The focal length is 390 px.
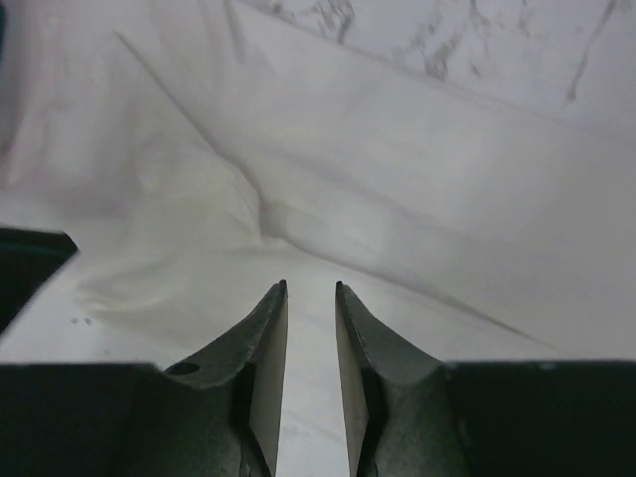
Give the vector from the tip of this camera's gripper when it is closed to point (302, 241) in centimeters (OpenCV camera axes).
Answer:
(-0.7, -1.9, 9.7)

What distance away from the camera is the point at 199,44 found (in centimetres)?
26.3

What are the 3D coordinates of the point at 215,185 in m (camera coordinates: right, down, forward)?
(-0.068, -0.036, 0.261)

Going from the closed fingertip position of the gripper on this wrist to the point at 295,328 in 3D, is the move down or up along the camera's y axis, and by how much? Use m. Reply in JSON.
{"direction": "down", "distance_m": 0.036}

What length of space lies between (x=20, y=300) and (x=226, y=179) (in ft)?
0.435

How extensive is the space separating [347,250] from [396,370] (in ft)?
0.548

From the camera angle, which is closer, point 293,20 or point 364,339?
point 364,339

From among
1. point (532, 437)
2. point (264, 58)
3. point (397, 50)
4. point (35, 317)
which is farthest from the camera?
point (35, 317)

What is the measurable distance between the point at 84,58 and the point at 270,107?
0.156m

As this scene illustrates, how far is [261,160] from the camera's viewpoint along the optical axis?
25.3cm

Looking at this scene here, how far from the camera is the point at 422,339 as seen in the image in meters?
0.228

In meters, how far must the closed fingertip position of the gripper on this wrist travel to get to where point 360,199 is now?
0.102

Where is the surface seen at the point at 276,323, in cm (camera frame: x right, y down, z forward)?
(-1.1, 2.3, 10.7)

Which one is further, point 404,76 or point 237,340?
point 404,76

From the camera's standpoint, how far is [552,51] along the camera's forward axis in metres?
0.211

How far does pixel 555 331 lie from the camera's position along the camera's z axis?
0.211 m

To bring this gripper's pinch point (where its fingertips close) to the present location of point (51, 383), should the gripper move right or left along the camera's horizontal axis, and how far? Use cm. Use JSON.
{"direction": "left", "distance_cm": 2.1}

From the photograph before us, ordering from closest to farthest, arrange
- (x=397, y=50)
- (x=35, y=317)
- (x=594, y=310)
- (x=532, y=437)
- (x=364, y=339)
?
(x=532, y=437)
(x=364, y=339)
(x=594, y=310)
(x=397, y=50)
(x=35, y=317)

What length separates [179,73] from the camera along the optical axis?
267 millimetres

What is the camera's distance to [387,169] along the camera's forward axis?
232 millimetres

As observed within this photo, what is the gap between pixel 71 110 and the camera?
0.290 m

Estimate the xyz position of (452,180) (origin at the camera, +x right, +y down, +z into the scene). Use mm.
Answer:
(79, -34, 224)

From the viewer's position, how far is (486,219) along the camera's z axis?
0.720 ft

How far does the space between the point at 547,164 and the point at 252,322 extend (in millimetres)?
190

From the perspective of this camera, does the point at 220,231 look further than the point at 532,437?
Yes

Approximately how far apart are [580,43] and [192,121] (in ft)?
0.775

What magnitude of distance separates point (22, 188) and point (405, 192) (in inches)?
11.53
